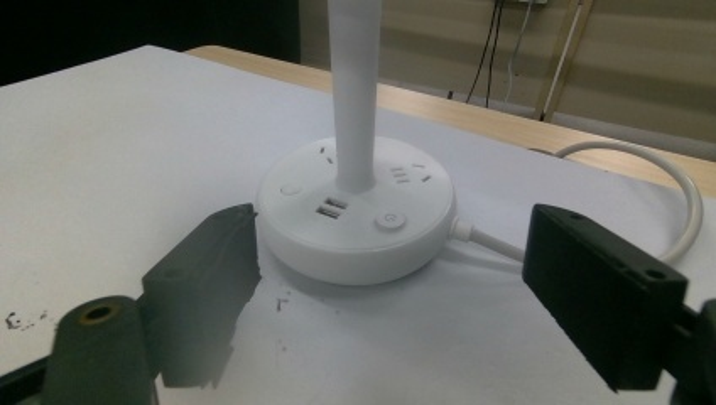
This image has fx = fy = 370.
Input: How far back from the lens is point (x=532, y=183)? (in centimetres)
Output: 26 centimetres.
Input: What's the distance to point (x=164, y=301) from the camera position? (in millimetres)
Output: 66 millimetres.
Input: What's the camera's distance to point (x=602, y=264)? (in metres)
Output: 0.07 metres.
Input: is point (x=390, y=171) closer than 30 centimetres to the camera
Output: Yep.
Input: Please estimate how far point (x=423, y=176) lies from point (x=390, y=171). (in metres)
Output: 0.02 metres.
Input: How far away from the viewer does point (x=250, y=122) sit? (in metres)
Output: 0.34 metres.
